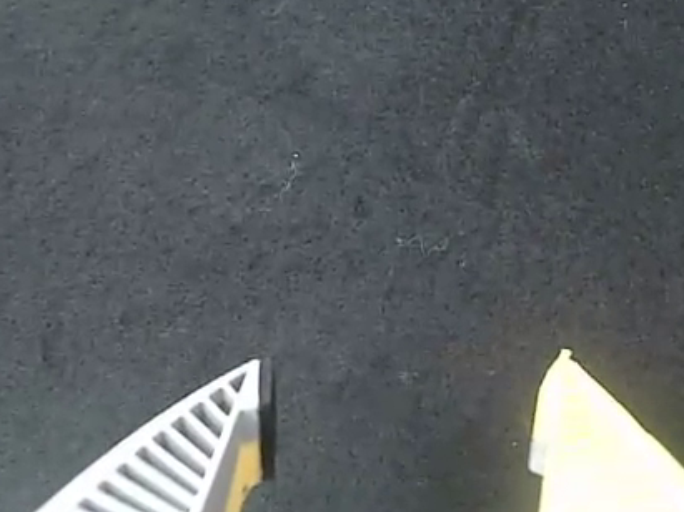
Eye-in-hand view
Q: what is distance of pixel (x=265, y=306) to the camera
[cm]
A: 19.6 centimeters
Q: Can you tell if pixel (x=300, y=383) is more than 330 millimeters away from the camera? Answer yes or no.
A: No
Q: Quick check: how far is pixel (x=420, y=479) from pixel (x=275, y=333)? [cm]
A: 5.0 centimeters
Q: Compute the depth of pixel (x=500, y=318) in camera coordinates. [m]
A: 0.196 meters
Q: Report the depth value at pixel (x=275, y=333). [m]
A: 0.193 meters
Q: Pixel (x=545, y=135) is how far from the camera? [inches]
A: 8.6 inches
